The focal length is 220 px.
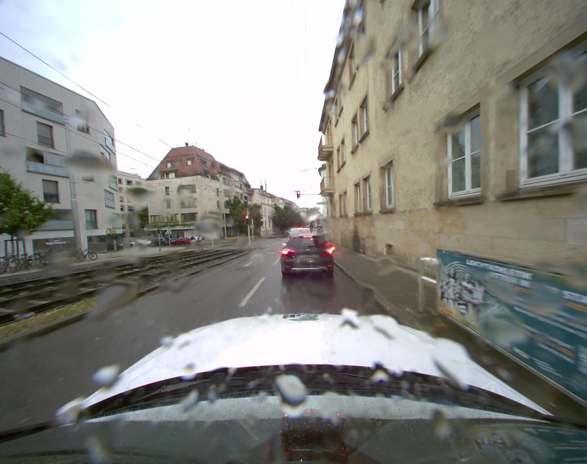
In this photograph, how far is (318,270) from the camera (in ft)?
23.3

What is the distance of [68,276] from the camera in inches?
394

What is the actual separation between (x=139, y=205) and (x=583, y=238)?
84932mm

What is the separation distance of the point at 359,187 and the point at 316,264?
680 cm

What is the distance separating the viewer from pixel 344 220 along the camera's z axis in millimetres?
16947

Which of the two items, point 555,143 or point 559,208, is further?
point 555,143

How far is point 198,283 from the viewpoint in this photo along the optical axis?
697 cm

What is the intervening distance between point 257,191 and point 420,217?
7324 cm

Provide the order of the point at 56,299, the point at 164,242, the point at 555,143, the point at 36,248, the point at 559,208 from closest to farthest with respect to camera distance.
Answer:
the point at 559,208 → the point at 555,143 → the point at 56,299 → the point at 36,248 → the point at 164,242

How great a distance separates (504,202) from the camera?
12.2 feet

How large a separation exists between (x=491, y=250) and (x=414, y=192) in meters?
2.90

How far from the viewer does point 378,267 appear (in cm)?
781

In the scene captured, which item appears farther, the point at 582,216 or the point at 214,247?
the point at 214,247

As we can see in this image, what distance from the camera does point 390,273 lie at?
260 inches

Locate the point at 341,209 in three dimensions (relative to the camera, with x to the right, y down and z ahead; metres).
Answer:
(3.76, -1.79, 18.76)

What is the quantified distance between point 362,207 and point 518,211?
8650 millimetres

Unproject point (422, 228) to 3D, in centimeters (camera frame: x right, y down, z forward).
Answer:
(353, -6, 619)

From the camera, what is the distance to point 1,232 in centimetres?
1473

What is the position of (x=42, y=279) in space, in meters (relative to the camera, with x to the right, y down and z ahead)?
(-10.40, 1.97, 8.94)

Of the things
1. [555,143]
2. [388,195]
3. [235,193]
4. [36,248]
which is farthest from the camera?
[235,193]

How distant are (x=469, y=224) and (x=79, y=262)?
82.1 feet

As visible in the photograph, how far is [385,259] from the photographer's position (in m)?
9.10

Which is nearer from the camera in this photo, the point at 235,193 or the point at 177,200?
the point at 177,200
